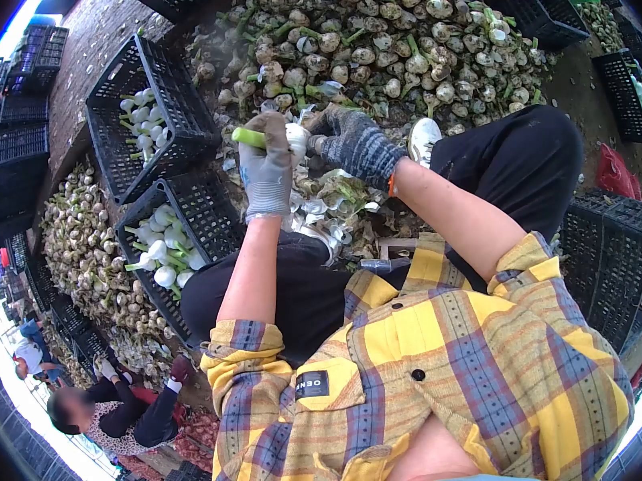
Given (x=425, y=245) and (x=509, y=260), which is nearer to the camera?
(x=509, y=260)

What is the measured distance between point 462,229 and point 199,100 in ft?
2.531

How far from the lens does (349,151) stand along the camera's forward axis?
0.798 ft

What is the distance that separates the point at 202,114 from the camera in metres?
0.613

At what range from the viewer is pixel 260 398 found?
8.53 inches

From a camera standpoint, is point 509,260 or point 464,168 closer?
point 509,260

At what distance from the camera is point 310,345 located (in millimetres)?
343

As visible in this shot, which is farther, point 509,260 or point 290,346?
point 290,346

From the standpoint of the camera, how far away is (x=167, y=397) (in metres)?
0.958

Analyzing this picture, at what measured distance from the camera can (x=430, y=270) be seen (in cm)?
32.6

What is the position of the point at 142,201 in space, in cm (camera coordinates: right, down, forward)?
(-44.5, -9.7, 49.2)

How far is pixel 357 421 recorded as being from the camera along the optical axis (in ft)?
0.548

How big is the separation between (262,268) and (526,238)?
12.07 inches

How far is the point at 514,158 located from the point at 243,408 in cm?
45.4

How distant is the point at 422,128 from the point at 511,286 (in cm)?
48.3

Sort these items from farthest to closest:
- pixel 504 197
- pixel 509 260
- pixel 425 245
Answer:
pixel 425 245
pixel 504 197
pixel 509 260

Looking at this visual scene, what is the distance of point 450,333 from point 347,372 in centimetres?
10.3

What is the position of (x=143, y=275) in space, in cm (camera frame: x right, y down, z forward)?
(-53.1, 10.5, 59.5)

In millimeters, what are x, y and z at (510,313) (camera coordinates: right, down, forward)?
(159, 62, 156)

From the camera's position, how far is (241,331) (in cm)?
26.3

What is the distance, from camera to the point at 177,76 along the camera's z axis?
0.551 meters

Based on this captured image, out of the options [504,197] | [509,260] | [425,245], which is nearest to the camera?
[509,260]

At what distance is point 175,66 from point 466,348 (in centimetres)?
98.6
